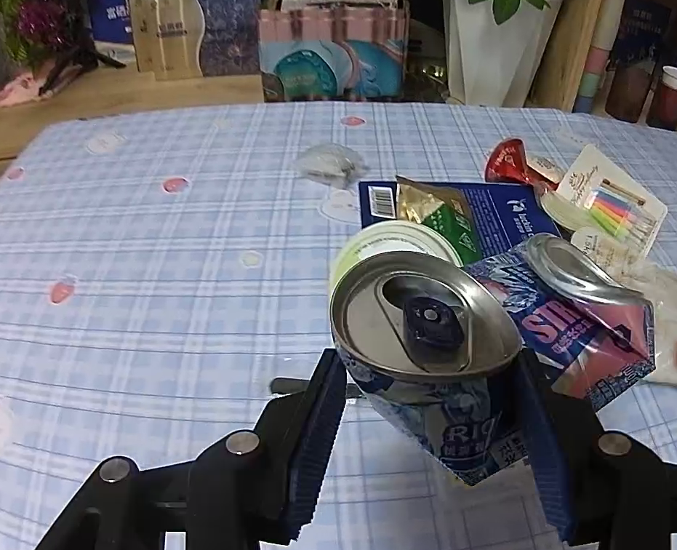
> What is the Euclidean distance between point x=337, y=110 and point x=225, y=447, in cm? Use a full sentence.
As the crow flies, point x=337, y=110 to point x=225, y=447 is 51.6 cm.
> Work out whether point x=203, y=76 or point x=140, y=384 is the more distant one. Use a full sentence.
Between point x=203, y=76 and point x=140, y=384, the more distant from the lens is point x=203, y=76.
> Less than 10 cm from the camera: is that where point x=225, y=447 is? Reply YES or NO.
YES
> Can you tell me whether point x=113, y=169 or point x=81, y=102 is closer to the camera? Use a full sentence.
Between point x=113, y=169 and point x=81, y=102, the lens is nearest to point x=113, y=169.
> Depth-wise, point x=337, y=110 or point x=156, y=65: which comes first? Use a full sentence.
In the comparison between point x=337, y=110 and point x=156, y=65, the closer to the camera is point x=337, y=110.
> Give an estimate of the distance between point x=203, y=76 and point x=140, y=384. In cm, please. Use a full sentence.
The straight-line distance between point x=203, y=76 and point x=140, y=384 is 60.7 cm.
